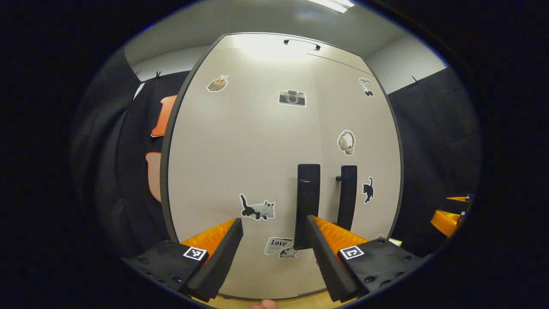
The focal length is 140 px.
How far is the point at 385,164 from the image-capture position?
24.1 centimetres

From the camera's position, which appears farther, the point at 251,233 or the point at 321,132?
the point at 321,132

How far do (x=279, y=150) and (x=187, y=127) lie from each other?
0.561 feet

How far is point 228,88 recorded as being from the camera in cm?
22.8

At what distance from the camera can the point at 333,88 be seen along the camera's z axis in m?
0.256

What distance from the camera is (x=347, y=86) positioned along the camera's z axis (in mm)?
265

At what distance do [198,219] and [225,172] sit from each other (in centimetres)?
10.6

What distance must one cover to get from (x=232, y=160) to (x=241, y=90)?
15.2 cm

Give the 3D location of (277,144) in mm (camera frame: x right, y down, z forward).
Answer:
(5, -23, 219)

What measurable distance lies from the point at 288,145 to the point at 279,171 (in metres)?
0.048

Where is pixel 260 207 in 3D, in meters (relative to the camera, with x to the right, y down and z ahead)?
(-0.022, 0.088, 0.198)

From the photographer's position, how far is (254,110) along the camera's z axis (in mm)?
225

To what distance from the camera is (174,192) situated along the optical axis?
184 mm

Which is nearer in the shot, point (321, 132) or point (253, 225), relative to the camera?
point (253, 225)

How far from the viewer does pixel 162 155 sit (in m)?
0.189

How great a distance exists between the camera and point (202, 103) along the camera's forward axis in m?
0.217

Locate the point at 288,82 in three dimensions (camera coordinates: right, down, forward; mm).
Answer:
(30, -176, 245)

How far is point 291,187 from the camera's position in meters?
0.209

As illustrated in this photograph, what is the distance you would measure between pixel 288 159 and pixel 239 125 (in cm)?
10.3

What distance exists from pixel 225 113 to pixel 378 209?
38.8cm

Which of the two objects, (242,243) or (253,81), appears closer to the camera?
(242,243)
